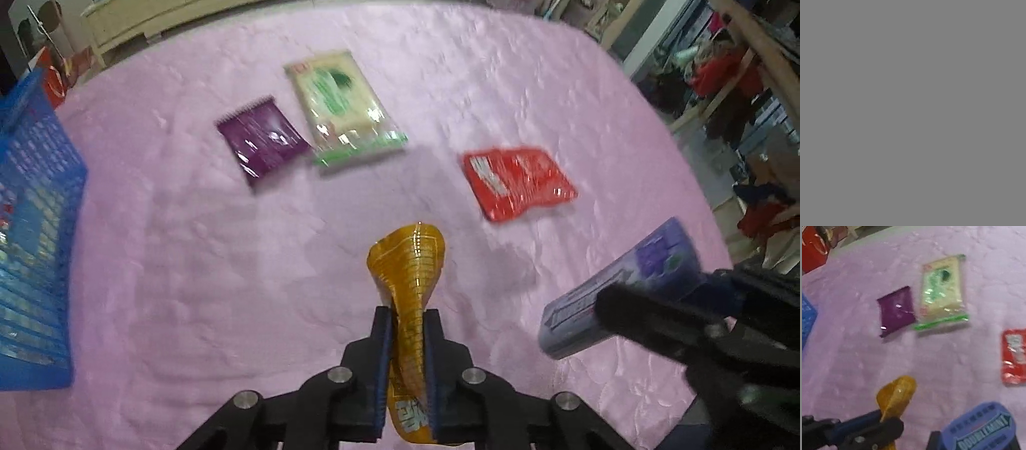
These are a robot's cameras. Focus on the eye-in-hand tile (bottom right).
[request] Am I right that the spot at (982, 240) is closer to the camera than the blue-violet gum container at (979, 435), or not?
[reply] no
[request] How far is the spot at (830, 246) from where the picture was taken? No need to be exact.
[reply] 193 cm
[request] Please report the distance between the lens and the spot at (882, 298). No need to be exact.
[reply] 36 cm
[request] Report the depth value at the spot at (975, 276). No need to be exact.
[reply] 31 cm
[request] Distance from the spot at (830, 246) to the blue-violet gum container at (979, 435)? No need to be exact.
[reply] 220 cm
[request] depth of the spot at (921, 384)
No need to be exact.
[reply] 26 cm
